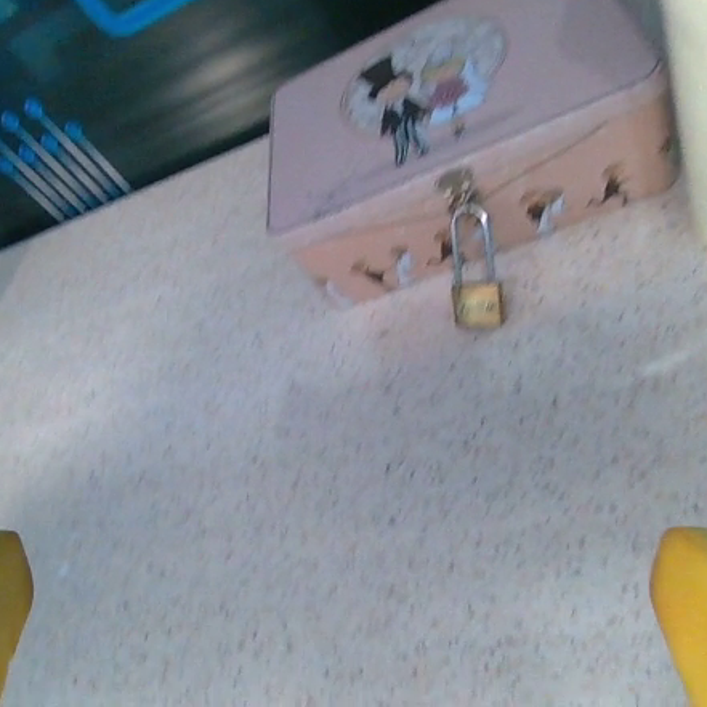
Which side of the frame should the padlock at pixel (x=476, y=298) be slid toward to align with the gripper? left
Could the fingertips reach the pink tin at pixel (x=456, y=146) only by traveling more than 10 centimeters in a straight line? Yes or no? yes
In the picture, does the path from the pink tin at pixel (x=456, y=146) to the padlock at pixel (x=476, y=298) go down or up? down
